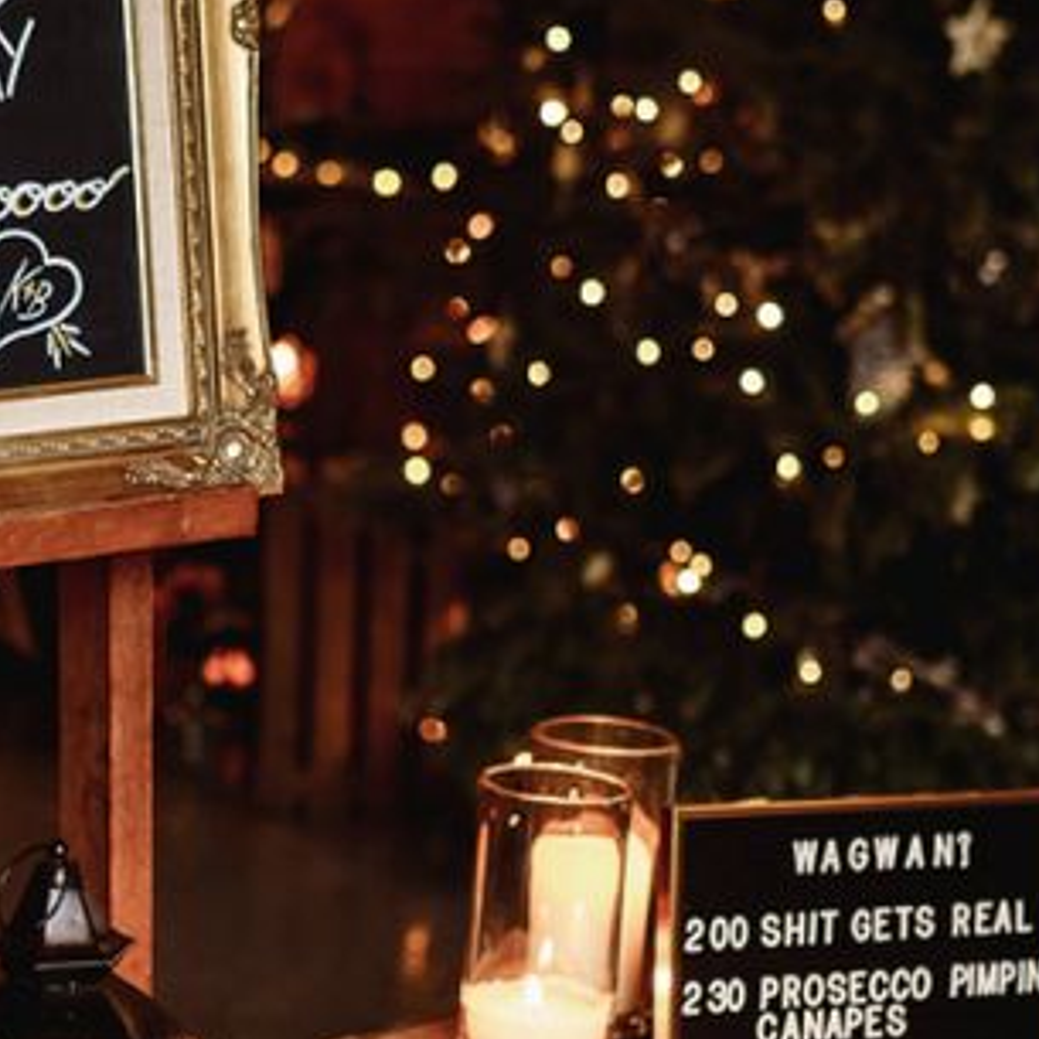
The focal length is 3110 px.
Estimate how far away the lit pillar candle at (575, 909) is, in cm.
246.5
